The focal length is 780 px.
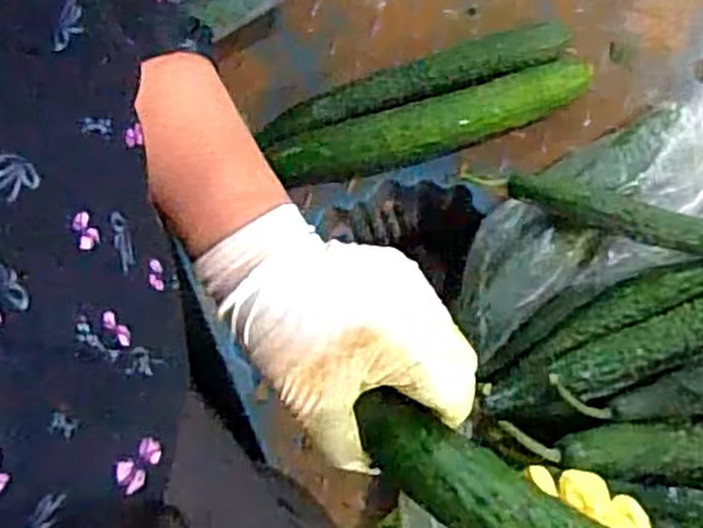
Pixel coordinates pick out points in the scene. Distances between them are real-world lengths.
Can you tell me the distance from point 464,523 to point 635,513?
0.079 m

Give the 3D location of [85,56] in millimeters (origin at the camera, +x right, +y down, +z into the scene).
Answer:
(-84, -66, 248)

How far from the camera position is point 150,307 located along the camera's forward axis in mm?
286

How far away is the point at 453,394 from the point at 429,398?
1.1 centimetres

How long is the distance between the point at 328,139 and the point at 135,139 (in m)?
0.371

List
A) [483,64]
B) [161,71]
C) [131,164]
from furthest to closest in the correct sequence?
[483,64] > [161,71] > [131,164]

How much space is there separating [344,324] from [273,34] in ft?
1.414

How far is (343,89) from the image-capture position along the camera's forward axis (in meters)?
0.671

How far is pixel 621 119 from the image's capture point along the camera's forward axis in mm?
663

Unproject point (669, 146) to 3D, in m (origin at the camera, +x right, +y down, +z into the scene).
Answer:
(0.252, -0.091, 0.585)

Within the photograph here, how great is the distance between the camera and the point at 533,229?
604 millimetres

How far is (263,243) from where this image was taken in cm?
37.6

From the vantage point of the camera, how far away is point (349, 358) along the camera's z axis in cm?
35.3

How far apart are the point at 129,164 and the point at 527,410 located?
354mm

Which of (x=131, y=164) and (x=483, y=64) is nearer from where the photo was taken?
(x=131, y=164)

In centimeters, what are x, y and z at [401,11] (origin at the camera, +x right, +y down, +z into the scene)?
(4.7, -23.6, 69.8)

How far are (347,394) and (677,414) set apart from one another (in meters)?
0.281

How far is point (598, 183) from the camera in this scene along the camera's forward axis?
59.6 cm

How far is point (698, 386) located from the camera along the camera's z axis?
0.526 meters

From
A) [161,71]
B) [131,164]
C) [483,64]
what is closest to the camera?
[131,164]

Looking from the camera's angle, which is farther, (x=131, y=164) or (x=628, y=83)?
(x=628, y=83)

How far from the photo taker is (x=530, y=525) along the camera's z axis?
33.2 cm
